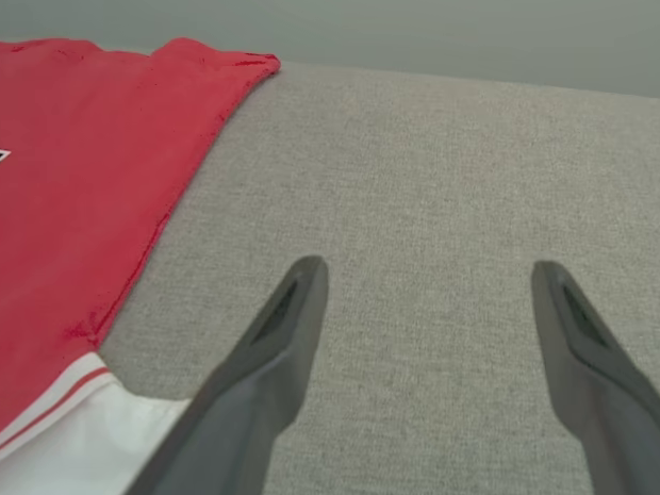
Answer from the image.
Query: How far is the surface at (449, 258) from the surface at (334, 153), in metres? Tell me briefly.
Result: About 0.104 m, straight-line.
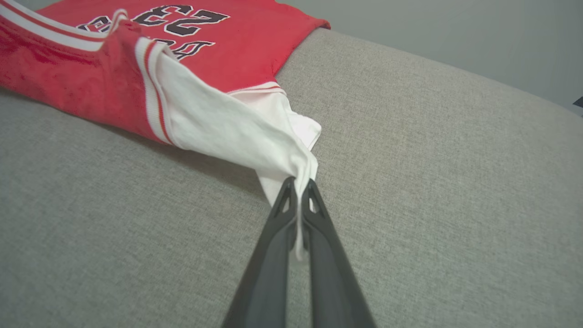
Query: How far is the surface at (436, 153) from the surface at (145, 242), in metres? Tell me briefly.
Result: About 0.226 m, straight-line.
